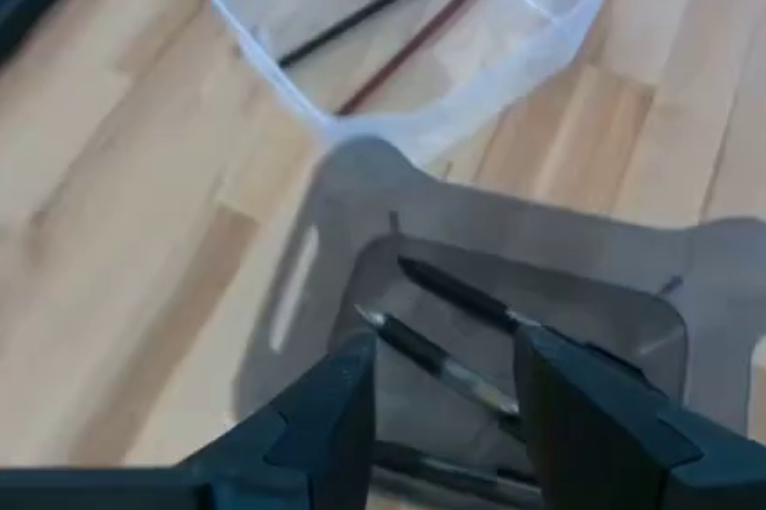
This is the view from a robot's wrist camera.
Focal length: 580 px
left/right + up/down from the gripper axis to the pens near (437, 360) right by 15 millimeters, down by 99 millimeters
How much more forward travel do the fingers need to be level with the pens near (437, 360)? 166 millimeters
